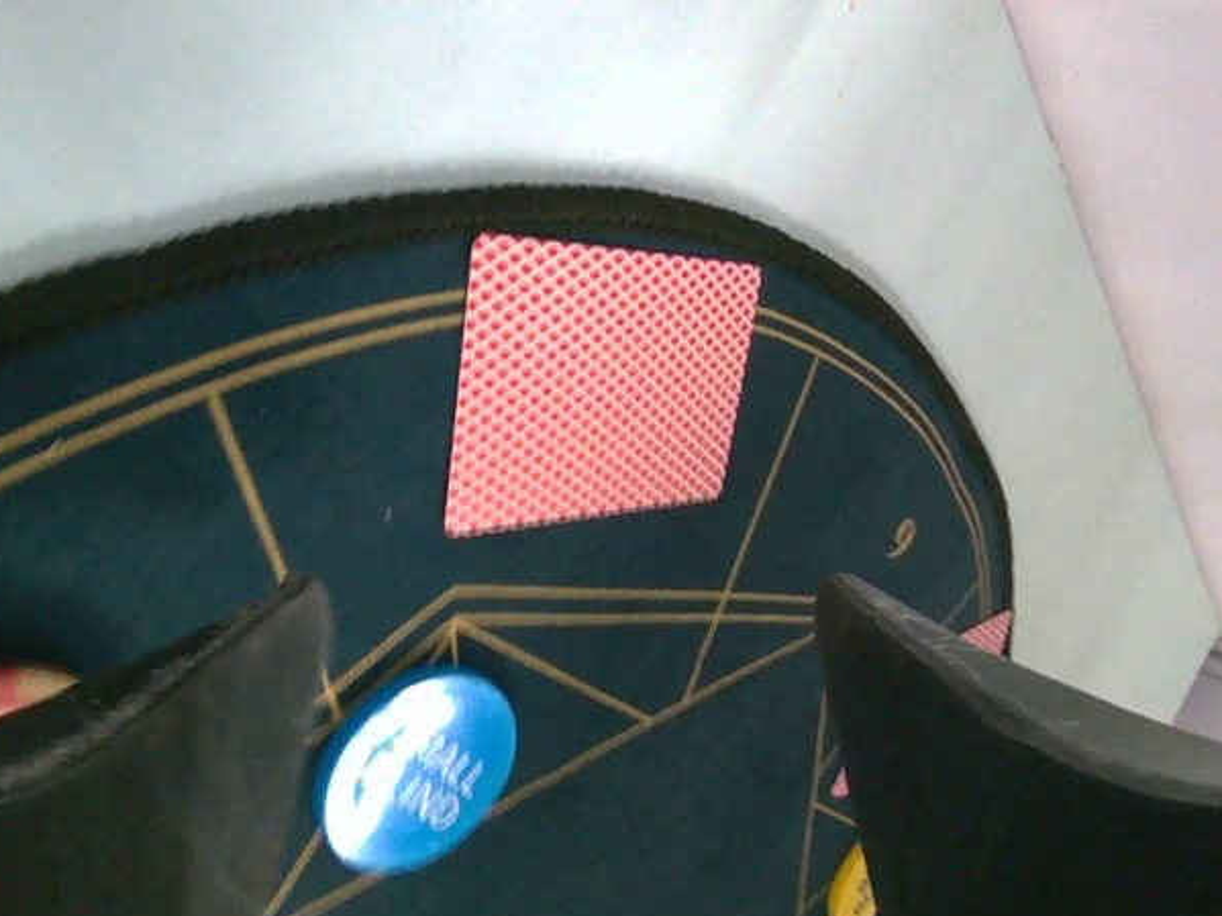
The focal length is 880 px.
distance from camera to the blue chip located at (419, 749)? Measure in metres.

0.198 metres.

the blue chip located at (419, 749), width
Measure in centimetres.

5.0 centimetres.

